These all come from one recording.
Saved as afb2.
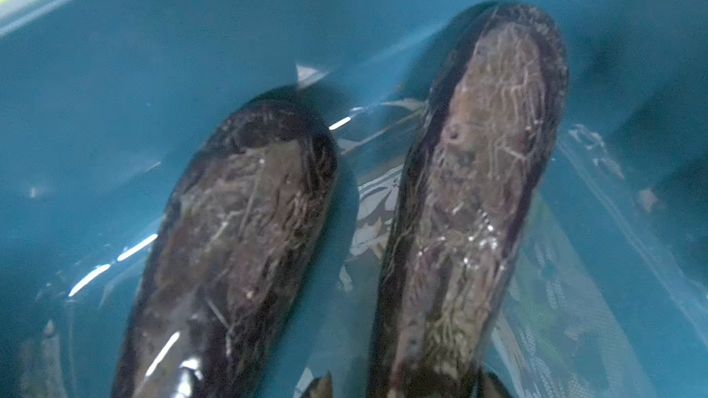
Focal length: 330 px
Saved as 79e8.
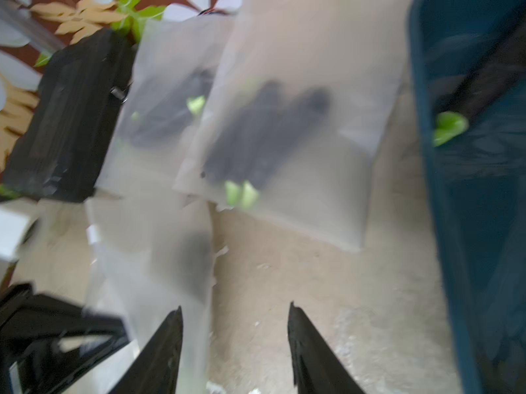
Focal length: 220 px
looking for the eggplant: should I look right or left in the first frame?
Right
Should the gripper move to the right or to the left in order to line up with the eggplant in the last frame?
Left
